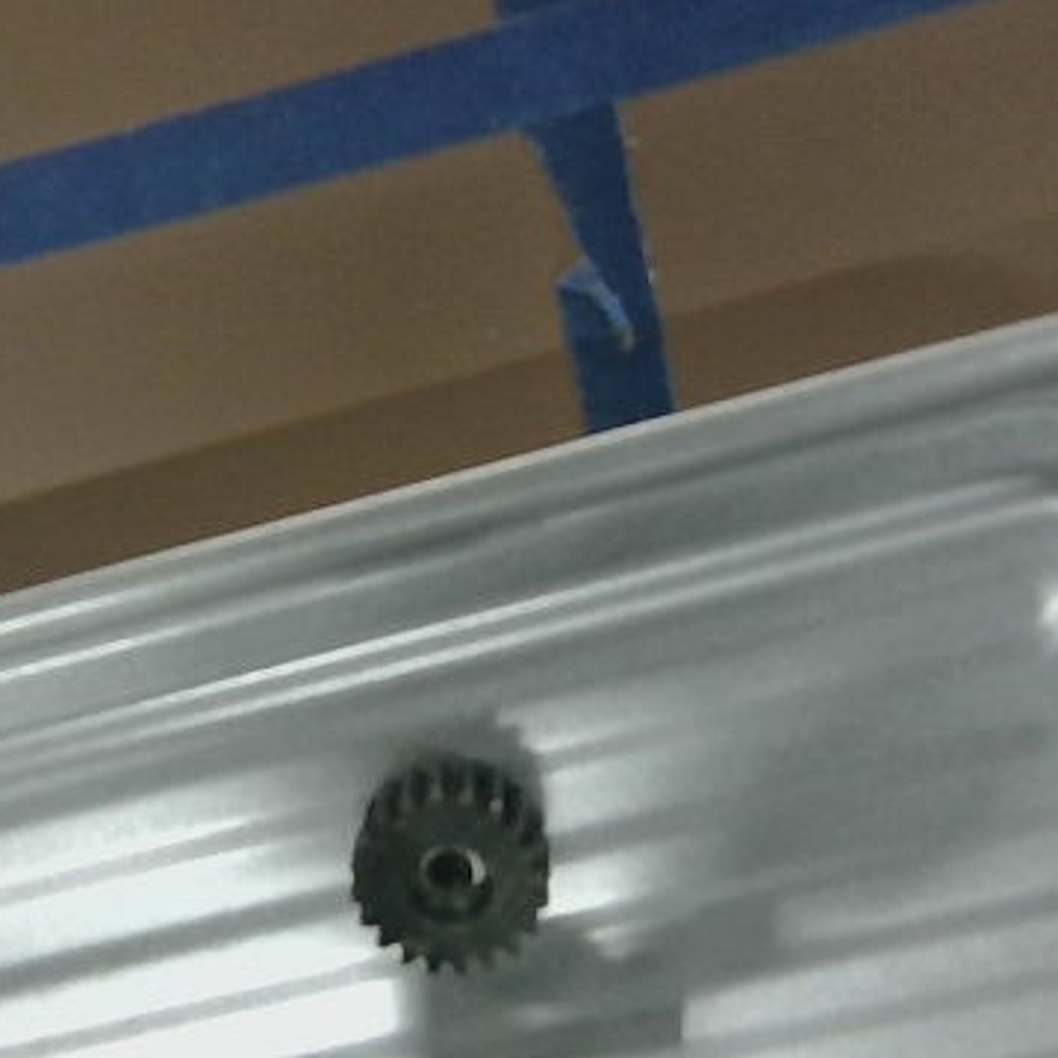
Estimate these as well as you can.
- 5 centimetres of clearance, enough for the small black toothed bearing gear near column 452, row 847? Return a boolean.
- True
